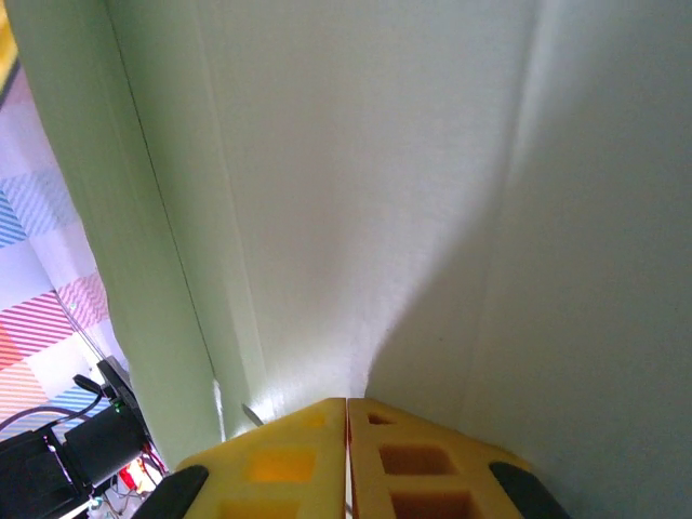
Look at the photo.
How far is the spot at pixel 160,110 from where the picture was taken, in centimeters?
10.5 cm
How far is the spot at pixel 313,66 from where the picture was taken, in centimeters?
6.3 cm
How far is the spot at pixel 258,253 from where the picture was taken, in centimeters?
9.7 cm
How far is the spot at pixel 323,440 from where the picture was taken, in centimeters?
7.1 cm
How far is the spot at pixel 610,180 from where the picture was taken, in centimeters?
4.1 cm
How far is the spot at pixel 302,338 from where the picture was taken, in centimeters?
9.8 cm
